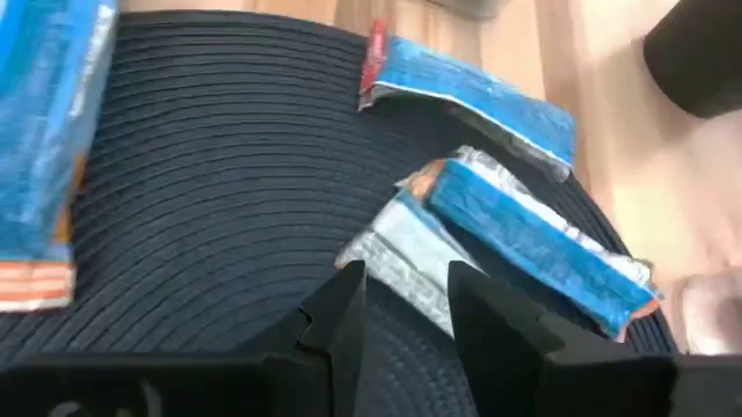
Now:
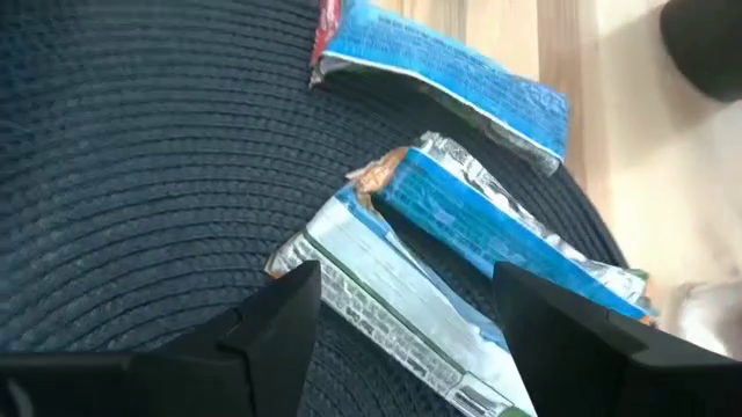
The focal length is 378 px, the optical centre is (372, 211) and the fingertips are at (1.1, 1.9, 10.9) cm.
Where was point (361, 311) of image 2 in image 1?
[420, 294]
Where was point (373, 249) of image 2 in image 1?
[428, 242]
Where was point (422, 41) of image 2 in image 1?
[456, 71]
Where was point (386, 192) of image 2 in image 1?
[432, 196]
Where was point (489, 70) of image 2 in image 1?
[509, 93]
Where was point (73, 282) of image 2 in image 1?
[180, 274]
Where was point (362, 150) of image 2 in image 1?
[404, 162]
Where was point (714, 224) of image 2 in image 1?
[705, 224]
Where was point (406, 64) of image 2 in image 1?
[444, 90]
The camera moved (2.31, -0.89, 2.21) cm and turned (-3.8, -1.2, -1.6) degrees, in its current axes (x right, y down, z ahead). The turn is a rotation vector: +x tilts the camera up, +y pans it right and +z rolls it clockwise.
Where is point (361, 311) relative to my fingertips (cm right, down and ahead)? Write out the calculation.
In image 1: (420, 294)
Lens distortion: small
Corrected for the turn = (420, 294) rotated by (3.8, 1.2, 1.6) degrees = (425, 270)
Parallax in x = 425 - 361 = 64 px
Pixels from centre = 425 - 372 = 53 px
Depth = (focal length · move right - pixels from centre · move ahead) / parallax = (378 · 2.31 - 53 · 2.21) / 64 = (873.18 - 117.13) / 64 = 756.05 / 64 = 11.8 cm
Right of the camera = (x - centre x) · depth / focal length = (361 - 372) · 11.8 / 378 = -0.3 cm
Down from the camera = (y - centre y) · depth / focal length = (311 - 211) · 11.8 / 378 = 3.1 cm
Offset = (right, down, depth) - fingertips = (-0.3, 3.1, 11.8) - (1.1, 1.9, 10.9) = (-1.4, 1.2, 0.9) cm
Between the fingers? maybe
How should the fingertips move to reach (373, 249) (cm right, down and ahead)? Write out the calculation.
In image 1: (428, 242)
Lens distortion: small
Corrected for the turn = (428, 242) rotated by (3.8, 1.2, 1.6) degrees = (435, 219)
Parallax in x = 435 - 373 = 62 px
Pixels from centre = 435 - 372 = 63 px
Depth = (focal length · move right - pixels from centre · move ahead) / parallax = (378 · 2.31 - 63 · 2.21) / 62 = (873.18 - 139.23) / 62 = 733.95 / 62 = 11.8 cm
Right of the camera = (x - centre x) · depth / focal length = (373 - 372) · 11.8 / 378 = 0.0 cm
Down from the camera = (y - centre y) · depth / focal length = (249 - 211) · 11.8 / 378 = 1.2 cm
Offset = (right, down, depth) - fingertips = (0.0, 1.2, 11.8) - (1.1, 1.9, 10.9) = (-1.1, -0.7, 0.9) cm
Between the fingers? maybe
